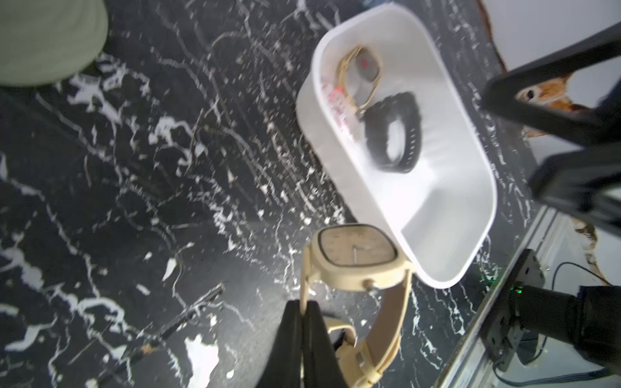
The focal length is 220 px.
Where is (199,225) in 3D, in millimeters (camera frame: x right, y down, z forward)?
(-85, 27, 178)

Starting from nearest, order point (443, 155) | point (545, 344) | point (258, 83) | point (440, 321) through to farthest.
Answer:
point (258, 83), point (443, 155), point (440, 321), point (545, 344)

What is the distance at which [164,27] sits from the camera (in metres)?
0.18

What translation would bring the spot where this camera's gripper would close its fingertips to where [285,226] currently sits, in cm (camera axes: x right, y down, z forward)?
(-1.8, -1.7, 11.3)

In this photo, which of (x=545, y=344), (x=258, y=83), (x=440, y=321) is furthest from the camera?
(x=545, y=344)

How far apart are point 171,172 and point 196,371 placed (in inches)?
5.76

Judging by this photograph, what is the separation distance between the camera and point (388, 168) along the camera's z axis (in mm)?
257

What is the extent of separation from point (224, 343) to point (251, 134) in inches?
6.62

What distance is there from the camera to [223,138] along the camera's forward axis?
192mm

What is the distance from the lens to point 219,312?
17.7 centimetres

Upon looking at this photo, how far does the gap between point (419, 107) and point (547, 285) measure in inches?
17.51

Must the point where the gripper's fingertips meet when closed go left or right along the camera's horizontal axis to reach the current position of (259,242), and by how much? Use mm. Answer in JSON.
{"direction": "left", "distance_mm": 40}

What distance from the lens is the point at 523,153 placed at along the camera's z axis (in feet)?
1.39

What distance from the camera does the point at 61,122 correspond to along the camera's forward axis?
0.15m

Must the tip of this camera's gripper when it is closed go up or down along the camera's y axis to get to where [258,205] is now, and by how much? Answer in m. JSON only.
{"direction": "up", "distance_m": 0.036}

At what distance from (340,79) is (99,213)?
23.3cm

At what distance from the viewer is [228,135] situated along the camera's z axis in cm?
19.4

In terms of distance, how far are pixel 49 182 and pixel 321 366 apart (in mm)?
198

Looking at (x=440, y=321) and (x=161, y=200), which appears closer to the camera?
(x=161, y=200)

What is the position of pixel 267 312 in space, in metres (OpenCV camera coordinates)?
(-0.032, 0.103, 0.193)

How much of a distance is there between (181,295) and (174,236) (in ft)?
0.14

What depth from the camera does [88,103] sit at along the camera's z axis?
155 millimetres

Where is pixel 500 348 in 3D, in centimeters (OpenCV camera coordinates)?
(29.0, 21.9, 31.8)

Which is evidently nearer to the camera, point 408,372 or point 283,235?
point 283,235

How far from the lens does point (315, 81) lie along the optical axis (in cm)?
16.0

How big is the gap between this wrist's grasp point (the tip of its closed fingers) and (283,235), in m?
0.11

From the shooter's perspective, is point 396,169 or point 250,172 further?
point 396,169
